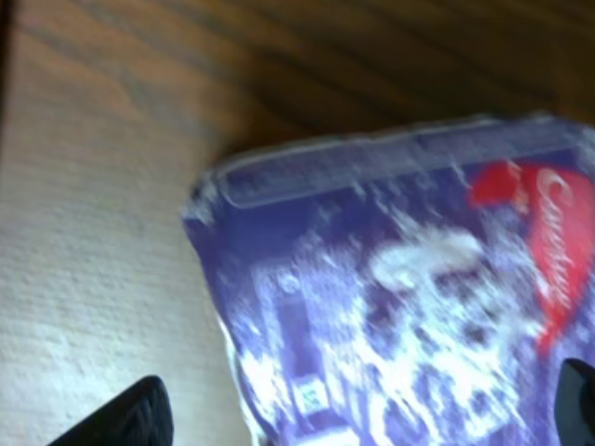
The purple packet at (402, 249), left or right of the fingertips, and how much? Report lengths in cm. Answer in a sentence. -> To line the gripper up with the purple packet at (402, 249), it needs to move 1.4 centimeters to the right.
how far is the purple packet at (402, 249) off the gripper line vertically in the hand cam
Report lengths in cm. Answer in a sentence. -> Viewed through the wrist-mounted camera, the purple packet at (402, 249) is displaced vertically from the gripper's boresight by 0.9 centimeters up.
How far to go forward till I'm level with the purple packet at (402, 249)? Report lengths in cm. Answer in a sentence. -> In the pointing direction, the distance still to close between the jaws and the purple packet at (402, 249) is 5.0 centimeters.
